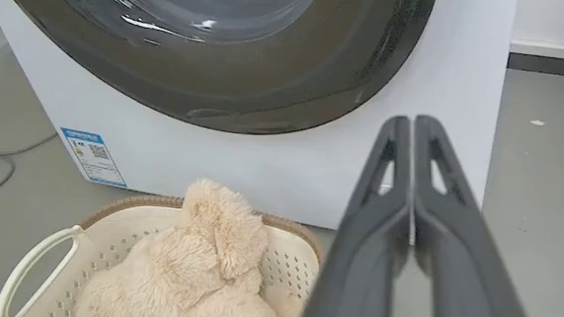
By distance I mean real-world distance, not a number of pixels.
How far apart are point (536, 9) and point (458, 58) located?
0.542m

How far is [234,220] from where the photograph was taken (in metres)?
0.545

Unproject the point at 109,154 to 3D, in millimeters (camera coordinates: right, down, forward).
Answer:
(-239, -10, 771)

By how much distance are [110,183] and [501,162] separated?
2.043 feet

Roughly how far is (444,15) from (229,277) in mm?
356

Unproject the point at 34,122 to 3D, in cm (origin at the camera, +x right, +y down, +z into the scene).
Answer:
(-46.1, -7.4, 105.1)

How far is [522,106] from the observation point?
2.817 ft

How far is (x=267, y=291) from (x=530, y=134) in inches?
20.99

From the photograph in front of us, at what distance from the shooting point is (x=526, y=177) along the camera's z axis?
0.734m

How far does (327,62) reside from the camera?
44.8 cm

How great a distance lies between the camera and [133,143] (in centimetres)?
72.5

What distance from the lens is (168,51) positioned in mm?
548

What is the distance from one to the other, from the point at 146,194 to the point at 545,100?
2.402 ft

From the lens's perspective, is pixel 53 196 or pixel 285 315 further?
pixel 53 196

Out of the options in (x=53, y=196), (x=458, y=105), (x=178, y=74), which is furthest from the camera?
(x=53, y=196)

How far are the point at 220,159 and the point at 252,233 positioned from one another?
0.495 ft

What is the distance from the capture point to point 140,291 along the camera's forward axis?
54.7 centimetres

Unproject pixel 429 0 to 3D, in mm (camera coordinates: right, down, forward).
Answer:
(112, -123, 355)

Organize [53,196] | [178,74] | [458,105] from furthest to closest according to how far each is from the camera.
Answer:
[53,196], [178,74], [458,105]

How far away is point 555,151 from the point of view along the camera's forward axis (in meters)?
0.764

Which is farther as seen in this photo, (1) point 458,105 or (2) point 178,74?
(2) point 178,74

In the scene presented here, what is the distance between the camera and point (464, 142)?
49.3 centimetres

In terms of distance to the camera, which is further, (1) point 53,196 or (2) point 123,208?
(1) point 53,196
